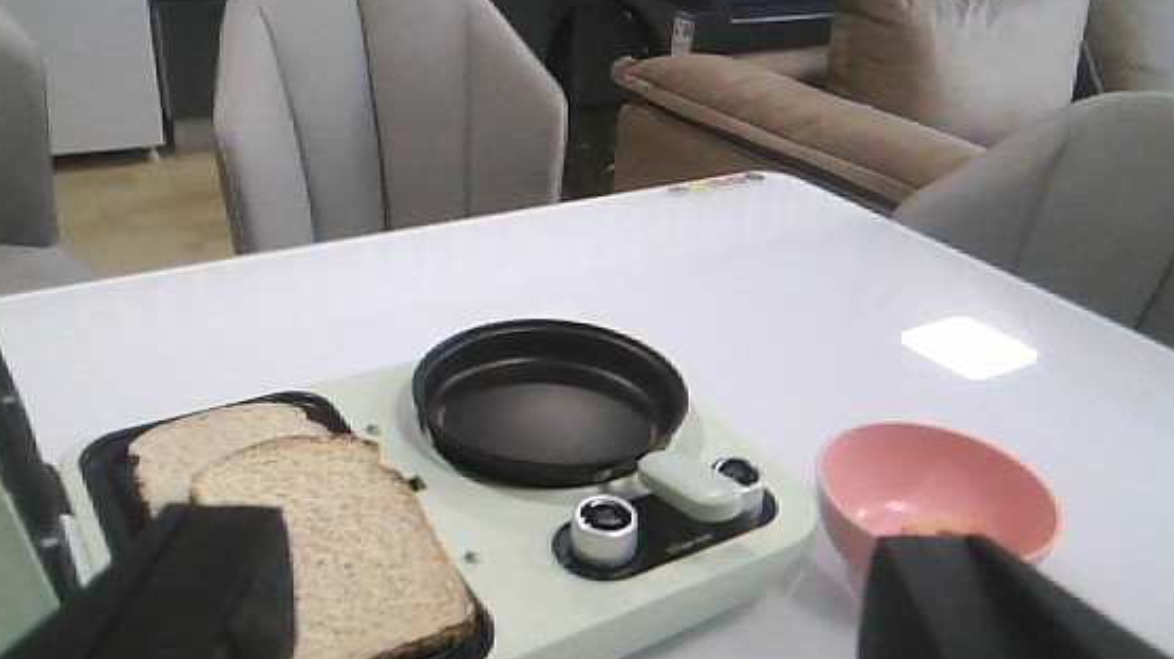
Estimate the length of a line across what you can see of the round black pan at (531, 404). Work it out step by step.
Actual size ≈ 16.0 cm
Edge pixels: (417, 403), (687, 403)
Size in pixels = 687 - 417 = 270 px
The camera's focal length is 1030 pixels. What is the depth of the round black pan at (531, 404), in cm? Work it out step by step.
Depth = focal length × actual size / size in pixels = 1030 × 16.0 / 270 = 61.0 cm
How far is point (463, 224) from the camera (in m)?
1.02
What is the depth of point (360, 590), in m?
0.46
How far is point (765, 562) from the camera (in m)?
0.53
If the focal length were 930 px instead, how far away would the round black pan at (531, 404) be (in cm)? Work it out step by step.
Depth = focal length × actual size / size in pixels = 930 × 16.0 / 270 = 55.1 cm
